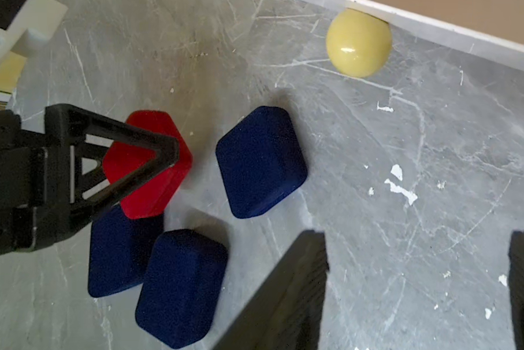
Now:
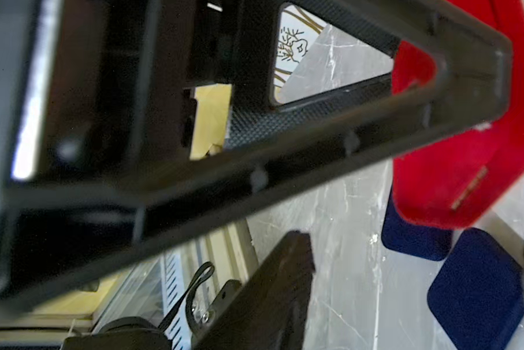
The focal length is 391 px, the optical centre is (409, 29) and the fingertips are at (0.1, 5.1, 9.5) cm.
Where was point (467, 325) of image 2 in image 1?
[166, 318]
